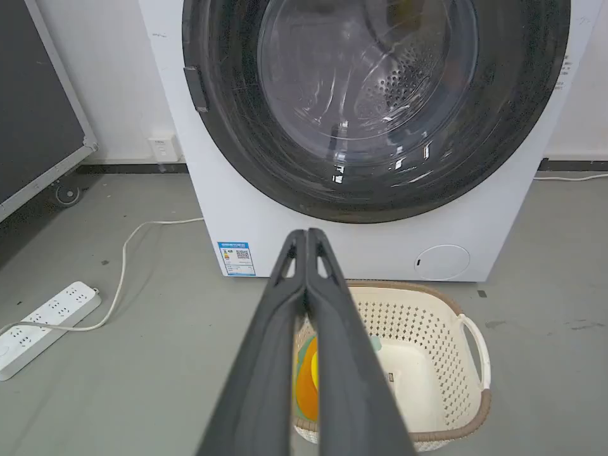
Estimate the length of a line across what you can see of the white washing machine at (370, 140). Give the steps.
Physical size ~ 60.1 cm
Endpoints: (180, 140), (548, 140)
Apparent size = 548 - 180 = 368 px
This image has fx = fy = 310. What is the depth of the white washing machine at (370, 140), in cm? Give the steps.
Distance = focal length * physical size / apparent size = 310 * 60.1 / 368 = 50.6 cm
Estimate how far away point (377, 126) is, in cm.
52.4
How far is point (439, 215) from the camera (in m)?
0.577
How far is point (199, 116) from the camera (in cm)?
49.2
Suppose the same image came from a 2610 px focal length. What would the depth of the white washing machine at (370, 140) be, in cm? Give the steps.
Distance = focal length * physical size / apparent size = 2610 * 60.1 / 368 = 426.3 cm
